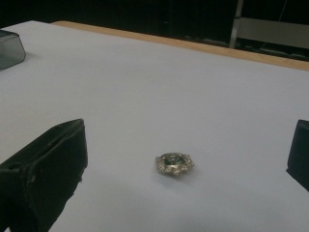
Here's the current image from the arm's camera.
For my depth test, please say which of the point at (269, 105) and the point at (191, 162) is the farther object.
point at (269, 105)
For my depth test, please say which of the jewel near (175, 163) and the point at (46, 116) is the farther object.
point at (46, 116)
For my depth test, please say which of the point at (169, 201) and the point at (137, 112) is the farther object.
point at (137, 112)
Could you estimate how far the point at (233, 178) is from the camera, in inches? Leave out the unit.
7.4
